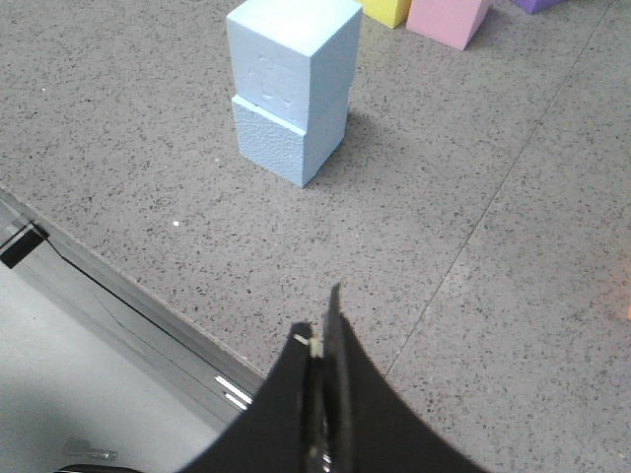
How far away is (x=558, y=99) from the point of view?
428mm

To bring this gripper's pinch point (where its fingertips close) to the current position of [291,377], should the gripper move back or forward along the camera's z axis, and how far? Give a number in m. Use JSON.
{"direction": "back", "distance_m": 0.030}

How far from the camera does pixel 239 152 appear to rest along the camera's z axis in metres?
0.384

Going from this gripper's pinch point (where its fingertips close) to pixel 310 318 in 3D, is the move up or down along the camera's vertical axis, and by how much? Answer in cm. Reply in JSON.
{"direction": "down", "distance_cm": 2.9}

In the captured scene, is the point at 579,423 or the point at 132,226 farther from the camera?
the point at 132,226

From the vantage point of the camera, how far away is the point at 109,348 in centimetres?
113.3

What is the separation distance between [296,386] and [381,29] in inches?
17.67

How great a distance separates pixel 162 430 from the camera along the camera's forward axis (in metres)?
1.044

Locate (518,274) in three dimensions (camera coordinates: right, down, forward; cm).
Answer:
(14.1, 3.4, 33.6)

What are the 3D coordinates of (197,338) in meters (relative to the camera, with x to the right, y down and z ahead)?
(-0.075, 0.075, 0.320)

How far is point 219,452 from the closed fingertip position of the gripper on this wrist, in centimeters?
5.3

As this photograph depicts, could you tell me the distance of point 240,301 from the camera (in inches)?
12.52

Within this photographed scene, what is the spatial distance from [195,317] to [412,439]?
0.260m

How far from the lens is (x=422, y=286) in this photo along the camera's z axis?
32.8 centimetres

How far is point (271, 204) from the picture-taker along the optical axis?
359 millimetres

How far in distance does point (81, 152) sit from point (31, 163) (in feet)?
0.119

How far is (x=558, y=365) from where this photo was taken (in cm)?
30.3

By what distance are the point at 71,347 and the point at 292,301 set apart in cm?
100.8

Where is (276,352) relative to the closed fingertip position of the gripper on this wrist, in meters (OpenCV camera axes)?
(-0.025, 0.047, 0.185)

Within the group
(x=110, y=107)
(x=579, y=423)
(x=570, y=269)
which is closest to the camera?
(x=579, y=423)

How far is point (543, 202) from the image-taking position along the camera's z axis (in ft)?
1.209

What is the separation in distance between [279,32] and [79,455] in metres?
1.055

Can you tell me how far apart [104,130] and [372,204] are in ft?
0.727

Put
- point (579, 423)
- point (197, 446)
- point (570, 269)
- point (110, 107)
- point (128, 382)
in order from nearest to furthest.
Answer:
point (579, 423), point (570, 269), point (110, 107), point (197, 446), point (128, 382)

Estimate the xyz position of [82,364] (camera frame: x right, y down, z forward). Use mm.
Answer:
(-524, 317, 1115)

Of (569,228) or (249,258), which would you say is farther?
(569,228)

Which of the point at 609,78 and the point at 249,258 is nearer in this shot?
the point at 249,258
